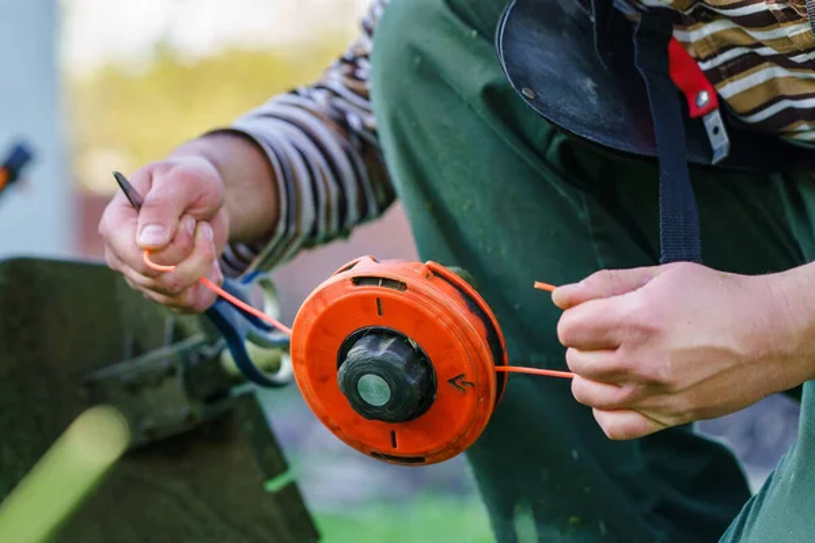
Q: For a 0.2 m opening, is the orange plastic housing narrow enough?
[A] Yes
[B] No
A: [A]
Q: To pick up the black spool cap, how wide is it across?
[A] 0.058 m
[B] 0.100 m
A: [A]
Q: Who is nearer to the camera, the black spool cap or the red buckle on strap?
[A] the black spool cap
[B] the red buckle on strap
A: [A]
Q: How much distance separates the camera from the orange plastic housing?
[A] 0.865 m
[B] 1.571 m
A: [A]
